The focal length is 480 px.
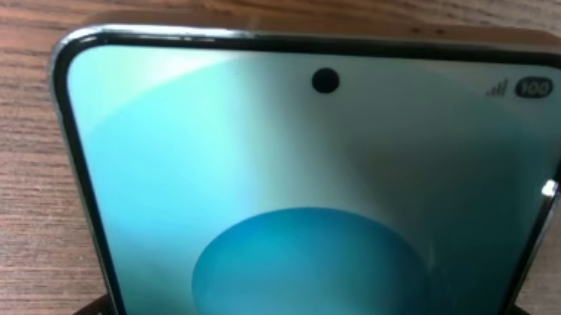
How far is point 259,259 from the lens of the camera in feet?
0.250

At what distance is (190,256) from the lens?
7.6 cm

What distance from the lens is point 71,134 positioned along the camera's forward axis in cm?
6.6

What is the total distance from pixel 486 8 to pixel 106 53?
0.299 ft

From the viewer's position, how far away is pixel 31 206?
116 millimetres

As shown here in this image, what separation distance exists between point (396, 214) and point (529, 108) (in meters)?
0.024

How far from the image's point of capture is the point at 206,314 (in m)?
0.083

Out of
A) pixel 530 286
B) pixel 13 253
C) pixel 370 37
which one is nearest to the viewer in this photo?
pixel 370 37

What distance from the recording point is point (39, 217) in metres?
0.117

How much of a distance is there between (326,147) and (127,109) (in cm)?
2.7

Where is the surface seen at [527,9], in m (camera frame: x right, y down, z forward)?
(0.061, -0.037, 0.114)

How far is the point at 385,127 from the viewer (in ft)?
0.209

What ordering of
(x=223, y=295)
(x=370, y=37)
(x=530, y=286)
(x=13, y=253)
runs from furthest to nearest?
(x=530, y=286), (x=13, y=253), (x=223, y=295), (x=370, y=37)

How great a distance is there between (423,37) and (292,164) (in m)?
0.024

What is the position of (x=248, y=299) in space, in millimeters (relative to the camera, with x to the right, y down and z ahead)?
(-5, 24, 81)

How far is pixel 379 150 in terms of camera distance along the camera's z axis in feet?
0.215

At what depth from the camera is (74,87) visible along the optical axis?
63 millimetres

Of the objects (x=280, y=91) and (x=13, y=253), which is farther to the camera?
(x=13, y=253)

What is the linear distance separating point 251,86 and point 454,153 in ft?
0.097

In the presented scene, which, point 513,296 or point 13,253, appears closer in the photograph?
point 513,296

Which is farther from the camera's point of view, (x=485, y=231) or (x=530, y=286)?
(x=530, y=286)

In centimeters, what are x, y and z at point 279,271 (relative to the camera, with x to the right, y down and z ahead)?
(0.0, 1.8, 7.7)
